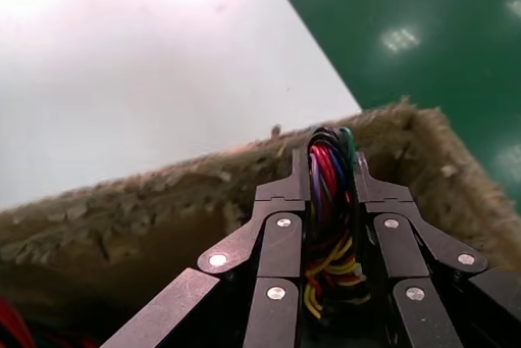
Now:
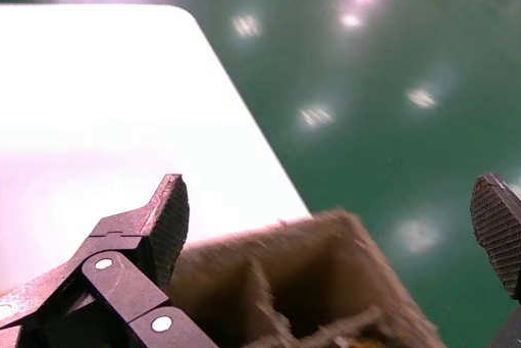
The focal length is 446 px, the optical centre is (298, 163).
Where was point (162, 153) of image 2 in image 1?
[183, 74]
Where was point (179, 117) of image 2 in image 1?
[206, 28]
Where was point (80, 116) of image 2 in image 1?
[83, 37]
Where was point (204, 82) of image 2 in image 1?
out of view
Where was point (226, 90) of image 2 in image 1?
out of view
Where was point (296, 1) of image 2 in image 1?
out of view
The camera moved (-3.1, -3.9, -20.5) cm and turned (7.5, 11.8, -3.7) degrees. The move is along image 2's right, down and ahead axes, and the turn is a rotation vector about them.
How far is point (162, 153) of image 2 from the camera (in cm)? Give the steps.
Match in image 1: (183, 74)
Lens distortion: small
With the camera's turn undone = (183, 74) rotated by (-7.5, -11.8, 3.7) degrees = (86, 118)
Parallax in x = 86 - 162 = -76 px
Pixels from centre = 86 - 298 = -212 px
Depth = (focal length * move right - pixels from centre * move ahead) / parallax = (446 * (-3.1) - (-212) * (-20.5)) / (-76) = (-1382.6 - 4346) / (-76) = -5728.6 / (-76) = 75.4 cm
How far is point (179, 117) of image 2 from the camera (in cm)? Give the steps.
Match in image 1: (206, 28)
Lens distortion: small
With the camera's turn undone = (206, 28) rotated by (-7.5, -11.8, 3.7) degrees = (117, 75)
Parallax in x = 117 - 179 = -62 px
Pixels from centre = 117 - 298 = -181 px
Depth = (focal length * move right - pixels from centre * move ahead) / parallax = (446 * (-3.1) - (-181) * (-20.5)) / (-62) = (-1382.6 - 3710.5) / (-62) = -5093.1 / (-62) = 82.1 cm
